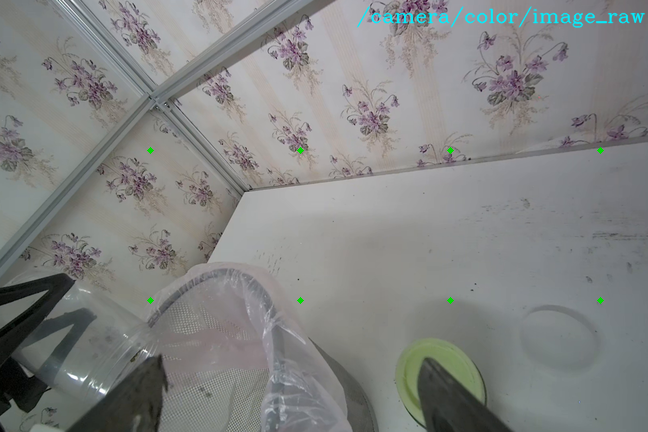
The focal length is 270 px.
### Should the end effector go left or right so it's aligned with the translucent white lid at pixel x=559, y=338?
Going by the photo, right.

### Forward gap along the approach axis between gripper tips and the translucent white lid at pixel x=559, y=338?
I'd say 17.0 centimeters.

